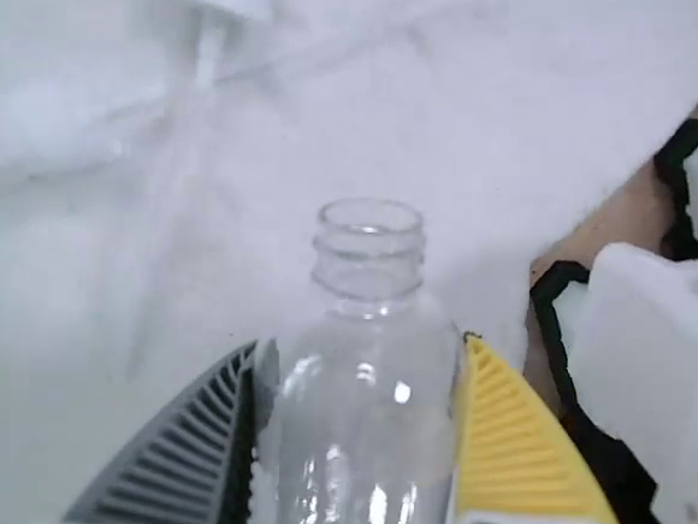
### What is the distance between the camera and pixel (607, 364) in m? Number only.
0.146

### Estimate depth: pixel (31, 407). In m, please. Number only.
0.174

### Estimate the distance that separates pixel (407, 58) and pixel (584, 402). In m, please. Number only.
0.110

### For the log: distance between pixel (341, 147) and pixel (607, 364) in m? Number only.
0.093

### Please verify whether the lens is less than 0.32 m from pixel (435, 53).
yep

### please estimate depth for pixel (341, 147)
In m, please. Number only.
0.154

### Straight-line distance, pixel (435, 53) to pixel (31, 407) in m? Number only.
0.165

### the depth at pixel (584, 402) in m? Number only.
0.160

